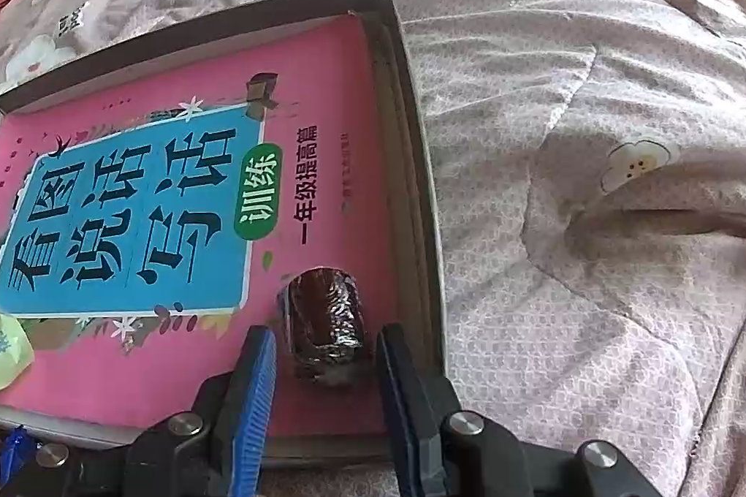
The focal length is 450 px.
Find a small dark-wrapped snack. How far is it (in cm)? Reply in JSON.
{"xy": [328, 343], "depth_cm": 12.5}
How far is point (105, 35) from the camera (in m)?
0.35
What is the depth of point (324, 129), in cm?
20.3
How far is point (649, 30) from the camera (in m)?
0.18
